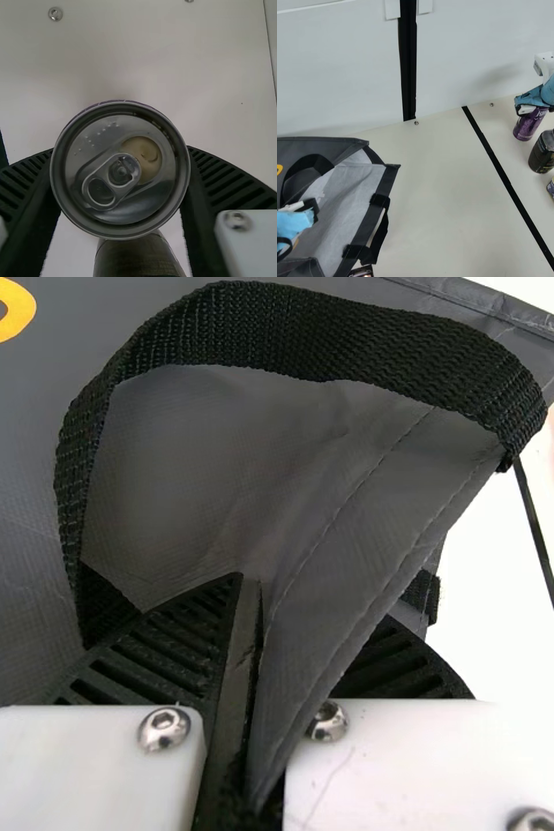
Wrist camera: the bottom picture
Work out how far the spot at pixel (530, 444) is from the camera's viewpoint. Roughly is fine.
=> Depth: 0.56 m.
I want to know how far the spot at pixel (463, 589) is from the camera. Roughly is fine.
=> The camera is 0.46 m from the spot at pixel (463, 589).
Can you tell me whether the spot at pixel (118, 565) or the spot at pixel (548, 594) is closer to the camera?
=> The spot at pixel (118, 565) is nearer the lens.
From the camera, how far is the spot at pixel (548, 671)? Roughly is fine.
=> The camera is 0.48 m from the spot at pixel (548, 671).
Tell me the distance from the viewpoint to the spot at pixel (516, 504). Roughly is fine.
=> About 0.52 m.
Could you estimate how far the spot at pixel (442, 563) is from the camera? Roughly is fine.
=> It's about 0.46 m away.
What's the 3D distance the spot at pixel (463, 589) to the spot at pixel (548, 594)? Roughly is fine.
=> I get 0.14 m.
